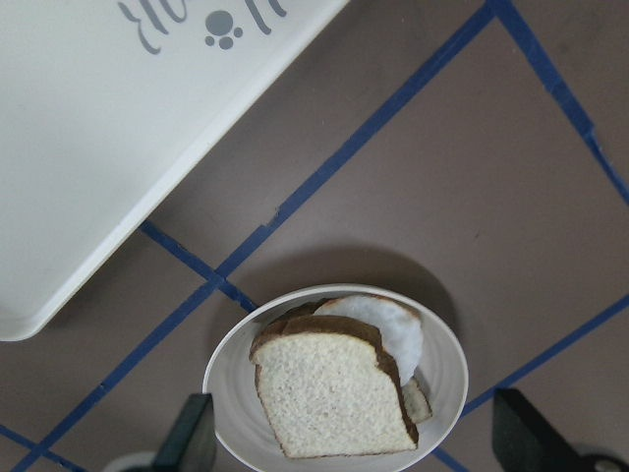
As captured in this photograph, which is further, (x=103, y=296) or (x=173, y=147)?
(x=103, y=296)

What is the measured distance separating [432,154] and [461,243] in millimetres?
69

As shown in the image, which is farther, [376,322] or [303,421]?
[303,421]

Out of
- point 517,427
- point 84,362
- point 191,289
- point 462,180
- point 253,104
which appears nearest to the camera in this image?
point 517,427

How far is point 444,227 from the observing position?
310 millimetres

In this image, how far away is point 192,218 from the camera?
0.300 m

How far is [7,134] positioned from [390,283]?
0.855 feet

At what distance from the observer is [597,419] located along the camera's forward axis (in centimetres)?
39.9

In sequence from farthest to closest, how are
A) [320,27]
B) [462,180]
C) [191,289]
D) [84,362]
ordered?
[84,362], [191,289], [462,180], [320,27]

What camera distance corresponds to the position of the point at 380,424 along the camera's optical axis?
32.7 cm

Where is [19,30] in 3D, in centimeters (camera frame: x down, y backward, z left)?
(-11.0, -24.3, 15.9)

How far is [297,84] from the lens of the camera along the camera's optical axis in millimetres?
264

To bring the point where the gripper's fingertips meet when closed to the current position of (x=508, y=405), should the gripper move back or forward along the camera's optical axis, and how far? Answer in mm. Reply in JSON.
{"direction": "back", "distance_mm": 27}

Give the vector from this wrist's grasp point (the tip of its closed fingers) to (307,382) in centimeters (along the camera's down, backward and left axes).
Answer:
(4.2, -15.2, 1.8)

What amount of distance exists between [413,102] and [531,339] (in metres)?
0.212

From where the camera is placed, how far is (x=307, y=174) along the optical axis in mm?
289

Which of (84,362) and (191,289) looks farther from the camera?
(84,362)

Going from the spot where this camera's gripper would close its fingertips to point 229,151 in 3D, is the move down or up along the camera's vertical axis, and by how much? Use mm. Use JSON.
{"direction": "up", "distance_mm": 109}

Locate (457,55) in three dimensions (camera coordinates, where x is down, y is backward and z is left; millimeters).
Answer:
(-103, -260, -80)

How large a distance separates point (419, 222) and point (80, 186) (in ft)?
0.716

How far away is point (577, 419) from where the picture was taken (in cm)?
39.8

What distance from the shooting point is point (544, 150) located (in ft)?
0.944

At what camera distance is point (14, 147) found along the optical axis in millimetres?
271

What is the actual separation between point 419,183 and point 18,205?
10.06 inches

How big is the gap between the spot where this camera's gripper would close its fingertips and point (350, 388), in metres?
0.156

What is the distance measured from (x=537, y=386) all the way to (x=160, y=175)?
0.338 meters

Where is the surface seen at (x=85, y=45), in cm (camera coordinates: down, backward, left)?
(-10.3, -24.7, 12.5)
